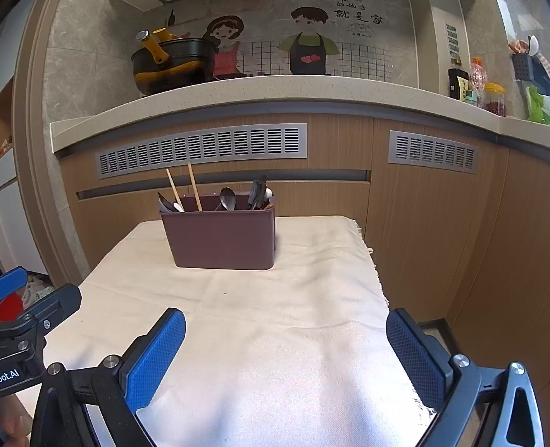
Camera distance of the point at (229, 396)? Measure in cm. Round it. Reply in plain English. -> Seen from the camera, the point at (229, 396) lies at a depth of 18 cm.
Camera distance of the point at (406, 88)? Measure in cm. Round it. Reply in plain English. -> Seen from the camera, the point at (406, 88) lies at a depth of 40 cm.
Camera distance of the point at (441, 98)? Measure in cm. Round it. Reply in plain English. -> Seen from the camera, the point at (441, 98) lies at a depth of 40 cm.
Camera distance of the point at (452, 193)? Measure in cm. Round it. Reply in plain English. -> Seen from the camera, the point at (452, 193) lies at a depth of 51 cm.
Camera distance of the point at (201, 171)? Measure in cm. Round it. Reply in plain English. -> Seen from the camera, the point at (201, 171) lies at a depth of 54 cm.
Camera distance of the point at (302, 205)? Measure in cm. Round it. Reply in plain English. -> Seen from the camera, the point at (302, 205) lies at a depth of 56 cm.
